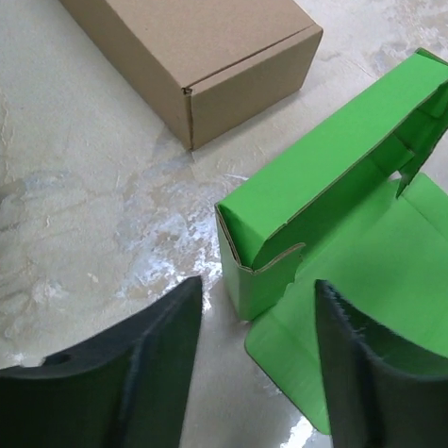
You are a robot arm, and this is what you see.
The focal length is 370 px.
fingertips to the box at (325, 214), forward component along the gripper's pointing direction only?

7.1 centimeters.

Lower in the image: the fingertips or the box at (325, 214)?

The fingertips.

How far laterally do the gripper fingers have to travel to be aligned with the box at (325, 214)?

Right: 3.7 centimeters.

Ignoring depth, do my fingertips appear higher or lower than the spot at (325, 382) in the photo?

Higher.

